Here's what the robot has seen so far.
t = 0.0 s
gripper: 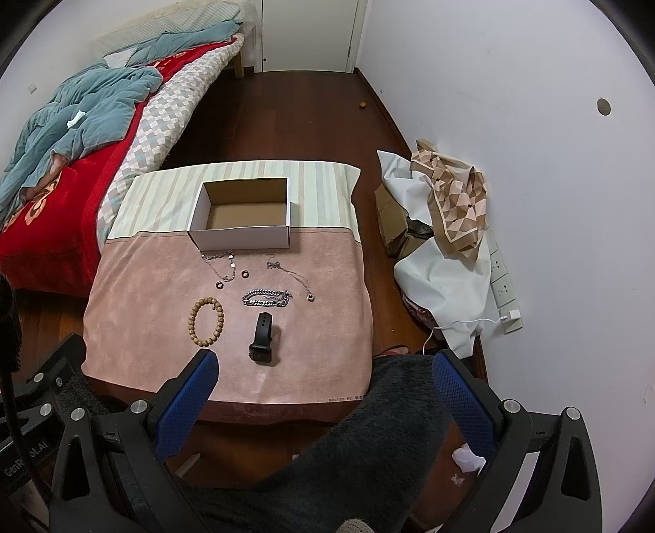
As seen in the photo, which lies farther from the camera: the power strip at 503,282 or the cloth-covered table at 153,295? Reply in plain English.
Given the power strip at 503,282 and the cloth-covered table at 153,295, the farther one from the lens is the power strip.

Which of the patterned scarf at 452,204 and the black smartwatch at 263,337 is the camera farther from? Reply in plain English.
Between the black smartwatch at 263,337 and the patterned scarf at 452,204, the one that lies farther from the camera is the patterned scarf.

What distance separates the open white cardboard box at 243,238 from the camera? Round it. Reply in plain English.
The camera sees the open white cardboard box at 243,238 at a depth of 0.43 meters.

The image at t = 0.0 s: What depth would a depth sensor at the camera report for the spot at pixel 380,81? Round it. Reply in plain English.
The spot at pixel 380,81 lies at roughly 1.52 meters from the camera.

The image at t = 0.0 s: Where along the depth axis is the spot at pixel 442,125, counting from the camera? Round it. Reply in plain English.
The spot at pixel 442,125 appears at a camera distance of 0.93 meters.

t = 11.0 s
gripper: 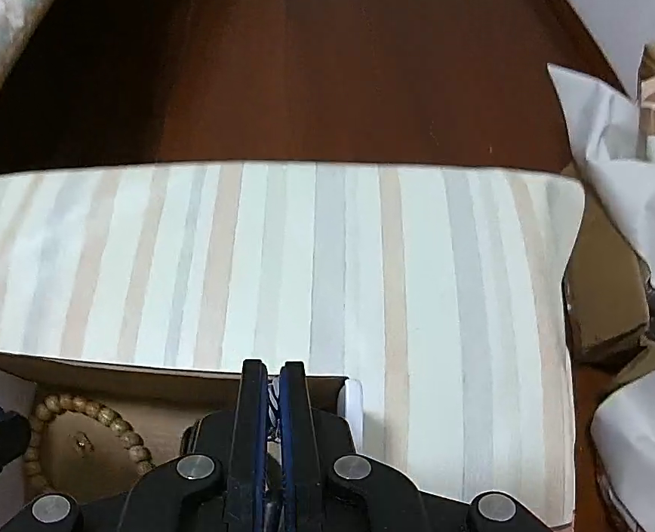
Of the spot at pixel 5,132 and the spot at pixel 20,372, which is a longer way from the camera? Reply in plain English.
Of the spot at pixel 5,132 and the spot at pixel 20,372, the more distant from the viewpoint is the spot at pixel 5,132.

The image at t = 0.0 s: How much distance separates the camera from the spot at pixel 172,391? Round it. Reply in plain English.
The camera sees the spot at pixel 172,391 at a depth of 0.07 meters.

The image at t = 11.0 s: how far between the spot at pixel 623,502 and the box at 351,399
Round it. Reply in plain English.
The actual distance between the spot at pixel 623,502 and the box at 351,399 is close to 0.58 meters.

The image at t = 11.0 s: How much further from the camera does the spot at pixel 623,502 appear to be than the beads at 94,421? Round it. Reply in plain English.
The spot at pixel 623,502 is farther from the camera than the beads at 94,421 by 0.26 meters.

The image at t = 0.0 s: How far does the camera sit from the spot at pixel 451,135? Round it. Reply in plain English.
The camera's distance to the spot at pixel 451,135 comes out to 0.88 meters.

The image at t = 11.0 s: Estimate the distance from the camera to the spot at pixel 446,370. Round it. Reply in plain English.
Measured from the camera, the spot at pixel 446,370 is 0.23 meters away.

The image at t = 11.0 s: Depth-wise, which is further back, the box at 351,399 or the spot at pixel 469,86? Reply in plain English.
Of the box at 351,399 and the spot at pixel 469,86, the more distant from the viewpoint is the spot at pixel 469,86.

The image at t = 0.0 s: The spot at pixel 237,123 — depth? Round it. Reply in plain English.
The camera sees the spot at pixel 237,123 at a depth of 1.39 meters.

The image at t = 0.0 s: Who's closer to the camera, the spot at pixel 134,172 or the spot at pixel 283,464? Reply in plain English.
Of the spot at pixel 134,172 and the spot at pixel 283,464, the camera is closer to the spot at pixel 134,172.

